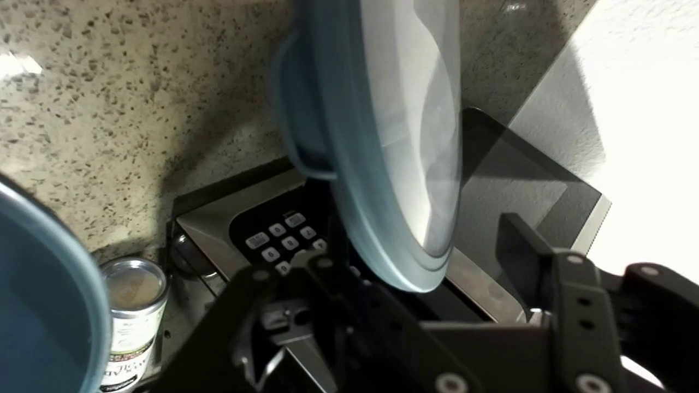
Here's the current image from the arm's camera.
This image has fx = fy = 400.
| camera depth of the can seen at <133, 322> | 28.1 cm |
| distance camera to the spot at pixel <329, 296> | 10.3 cm |
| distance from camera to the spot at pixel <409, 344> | 8.0 cm |
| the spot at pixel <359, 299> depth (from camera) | 9.6 cm |
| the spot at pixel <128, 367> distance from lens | 30.7 cm |
